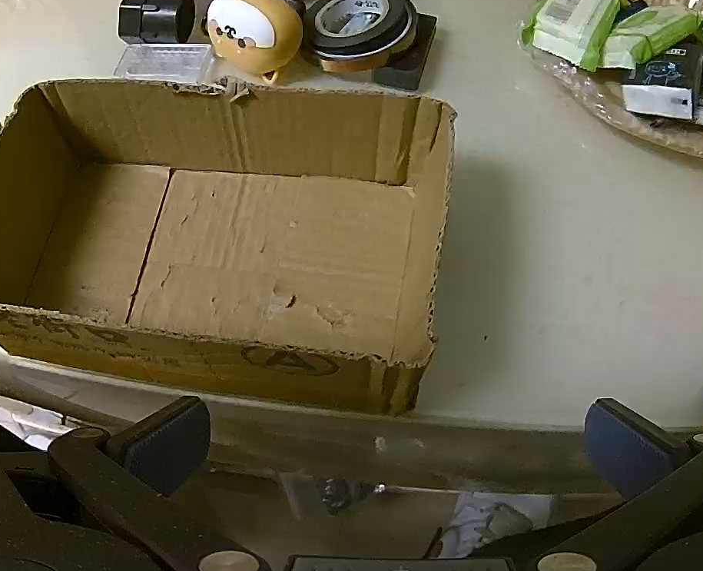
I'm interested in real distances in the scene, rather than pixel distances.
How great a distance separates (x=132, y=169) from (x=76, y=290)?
0.08 metres

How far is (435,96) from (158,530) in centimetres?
34.2

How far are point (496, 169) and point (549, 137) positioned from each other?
0.05 metres

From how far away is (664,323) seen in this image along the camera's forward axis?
29.2cm

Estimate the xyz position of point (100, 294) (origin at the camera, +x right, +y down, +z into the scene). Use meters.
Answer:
(-0.137, 0.006, 0.292)

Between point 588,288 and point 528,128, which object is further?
point 528,128

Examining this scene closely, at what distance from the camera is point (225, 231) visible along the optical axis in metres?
0.31

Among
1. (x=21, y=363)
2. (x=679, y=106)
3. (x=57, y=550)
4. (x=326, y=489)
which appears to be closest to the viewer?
(x=57, y=550)

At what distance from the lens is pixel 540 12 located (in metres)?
0.35

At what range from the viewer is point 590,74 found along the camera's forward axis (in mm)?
344

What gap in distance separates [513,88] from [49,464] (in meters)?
0.36

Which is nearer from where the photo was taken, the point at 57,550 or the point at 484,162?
the point at 57,550

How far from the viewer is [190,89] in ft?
0.88

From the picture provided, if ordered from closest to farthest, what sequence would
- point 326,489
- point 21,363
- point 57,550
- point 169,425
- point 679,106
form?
1. point 57,550
2. point 169,425
3. point 21,363
4. point 679,106
5. point 326,489

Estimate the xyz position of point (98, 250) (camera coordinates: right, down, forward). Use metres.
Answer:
(-0.143, -0.018, 0.303)

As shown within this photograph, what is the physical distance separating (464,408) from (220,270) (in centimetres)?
14.3

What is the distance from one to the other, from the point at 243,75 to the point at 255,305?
0.554 feet

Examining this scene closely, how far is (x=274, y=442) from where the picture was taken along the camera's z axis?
11.71 inches

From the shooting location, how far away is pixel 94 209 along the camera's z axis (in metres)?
0.31

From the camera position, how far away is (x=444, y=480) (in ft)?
1.05

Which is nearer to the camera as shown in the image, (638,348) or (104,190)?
(638,348)

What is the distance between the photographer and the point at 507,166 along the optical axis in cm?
33.7

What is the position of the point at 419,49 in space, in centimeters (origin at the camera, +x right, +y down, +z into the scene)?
(4.3, -15.6, 35.7)
